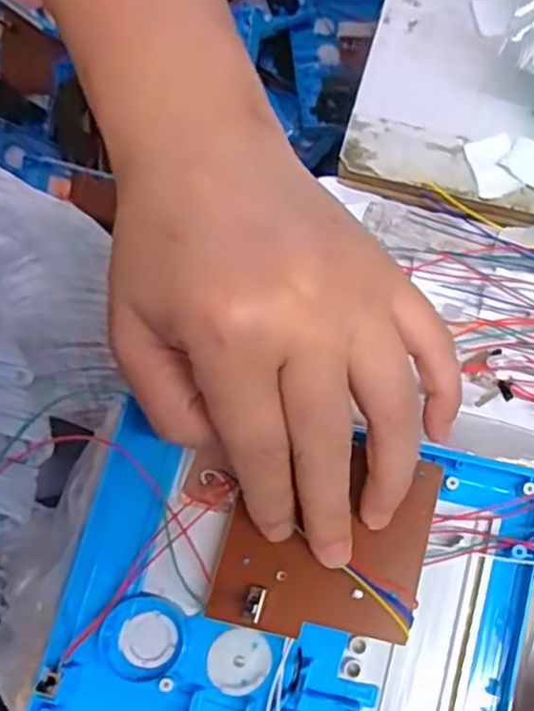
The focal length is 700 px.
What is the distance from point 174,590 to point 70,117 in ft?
2.048

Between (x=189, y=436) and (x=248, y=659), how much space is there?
0.283 ft

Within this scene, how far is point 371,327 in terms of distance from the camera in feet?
0.712

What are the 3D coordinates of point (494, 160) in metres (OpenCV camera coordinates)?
(0.103, -0.086, 0.317)

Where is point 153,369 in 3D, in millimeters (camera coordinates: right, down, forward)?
(-35, 6, 235)

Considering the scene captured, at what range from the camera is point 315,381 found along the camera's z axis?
211 millimetres

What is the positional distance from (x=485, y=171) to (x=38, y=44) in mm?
651

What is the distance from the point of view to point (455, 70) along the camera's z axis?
1.119ft

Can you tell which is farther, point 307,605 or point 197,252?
point 307,605

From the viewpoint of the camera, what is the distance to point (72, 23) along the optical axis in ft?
0.839

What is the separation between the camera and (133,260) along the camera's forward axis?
22.7 centimetres

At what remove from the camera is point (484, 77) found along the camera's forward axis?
1.106ft

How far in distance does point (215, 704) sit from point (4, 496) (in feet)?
0.345

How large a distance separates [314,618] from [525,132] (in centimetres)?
23.4

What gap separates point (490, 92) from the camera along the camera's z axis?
33.3 cm

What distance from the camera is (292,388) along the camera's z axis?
21.2 centimetres

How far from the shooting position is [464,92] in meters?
0.335

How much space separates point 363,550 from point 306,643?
0.041 m

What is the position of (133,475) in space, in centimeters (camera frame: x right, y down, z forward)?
(-5.0, 4.8, 27.7)

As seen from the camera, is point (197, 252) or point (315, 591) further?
point (315, 591)
